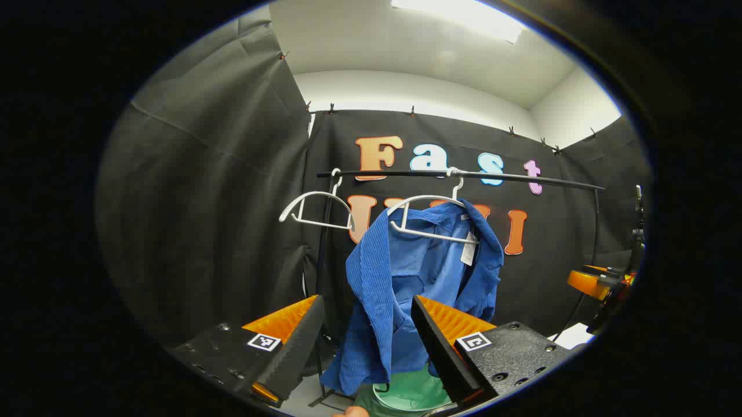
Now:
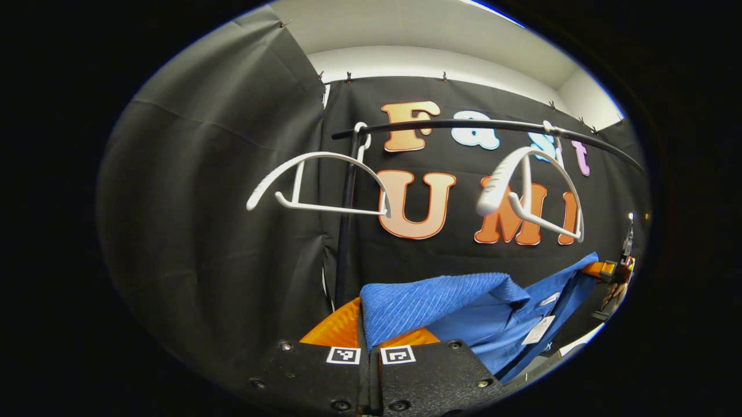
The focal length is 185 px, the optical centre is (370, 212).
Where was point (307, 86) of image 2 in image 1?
[297, 118]
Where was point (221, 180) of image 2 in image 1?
[234, 199]
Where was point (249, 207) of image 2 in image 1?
[280, 221]
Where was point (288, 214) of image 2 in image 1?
[278, 226]
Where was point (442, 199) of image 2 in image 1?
hidden
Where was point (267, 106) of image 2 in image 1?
[266, 140]
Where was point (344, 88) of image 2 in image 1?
[327, 119]
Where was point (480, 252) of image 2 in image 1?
hidden
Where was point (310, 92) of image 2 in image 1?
[298, 123]
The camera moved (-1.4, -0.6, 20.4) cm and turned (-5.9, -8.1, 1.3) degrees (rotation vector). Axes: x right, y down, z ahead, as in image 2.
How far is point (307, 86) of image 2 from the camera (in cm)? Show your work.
Match in image 1: (297, 118)
Lens distortion: too large to triangulate
Depth by eye ≈ 64.5 cm
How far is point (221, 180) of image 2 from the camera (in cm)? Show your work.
Match in image 1: (234, 199)
Lens distortion: too large to triangulate
Depth by eye ≈ 32.9 cm
